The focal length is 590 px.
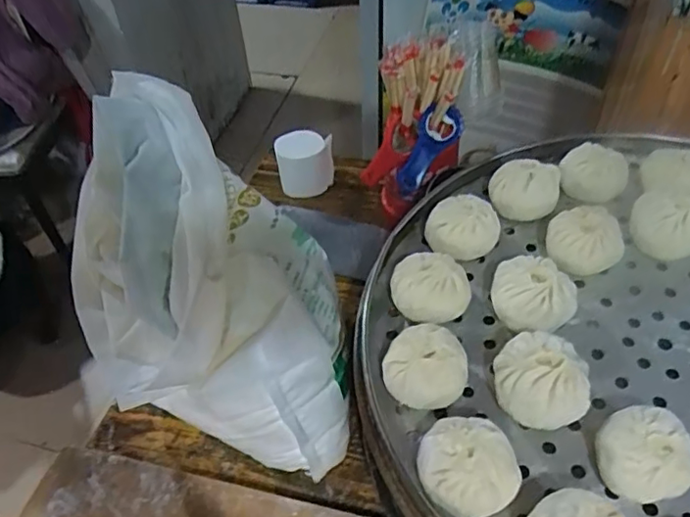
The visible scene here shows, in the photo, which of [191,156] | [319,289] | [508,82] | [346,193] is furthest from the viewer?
[508,82]

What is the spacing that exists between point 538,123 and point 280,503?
33.41 inches

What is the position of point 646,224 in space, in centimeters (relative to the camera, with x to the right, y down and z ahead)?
(26.3, -3.0, 51.1)

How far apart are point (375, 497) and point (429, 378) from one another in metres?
0.185

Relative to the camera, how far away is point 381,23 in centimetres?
105.6

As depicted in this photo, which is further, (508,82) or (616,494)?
(508,82)

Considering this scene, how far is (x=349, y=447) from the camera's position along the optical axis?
0.587m

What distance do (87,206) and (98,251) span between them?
4.7 cm

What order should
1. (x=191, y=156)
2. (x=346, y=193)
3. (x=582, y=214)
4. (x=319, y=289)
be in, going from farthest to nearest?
(x=346, y=193)
(x=319, y=289)
(x=582, y=214)
(x=191, y=156)

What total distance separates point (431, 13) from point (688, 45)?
504 millimetres

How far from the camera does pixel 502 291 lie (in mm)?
478

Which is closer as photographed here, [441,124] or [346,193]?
[441,124]

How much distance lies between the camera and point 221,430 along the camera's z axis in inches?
21.49

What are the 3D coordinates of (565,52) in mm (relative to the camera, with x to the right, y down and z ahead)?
(355, -333, 946)

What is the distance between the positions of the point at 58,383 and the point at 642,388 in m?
1.544

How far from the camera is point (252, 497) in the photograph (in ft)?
1.774

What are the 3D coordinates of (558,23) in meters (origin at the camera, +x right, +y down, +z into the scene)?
(0.331, -0.366, 0.909)

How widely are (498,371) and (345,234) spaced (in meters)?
0.393

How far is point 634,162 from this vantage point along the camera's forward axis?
0.608m

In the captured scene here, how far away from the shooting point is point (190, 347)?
45.9cm

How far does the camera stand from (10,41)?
168.5 cm

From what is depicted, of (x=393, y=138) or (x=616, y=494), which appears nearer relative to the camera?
(x=616, y=494)

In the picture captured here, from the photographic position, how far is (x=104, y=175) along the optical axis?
53.7 cm
